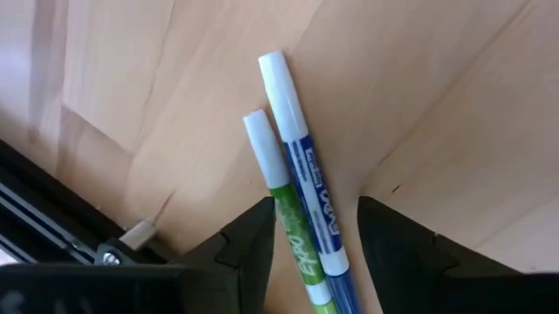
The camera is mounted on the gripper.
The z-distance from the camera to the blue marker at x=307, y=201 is 11 cm.
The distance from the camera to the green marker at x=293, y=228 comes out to 12 cm.
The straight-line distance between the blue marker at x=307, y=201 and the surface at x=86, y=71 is 12 cm.
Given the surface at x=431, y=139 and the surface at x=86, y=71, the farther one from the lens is the surface at x=86, y=71.
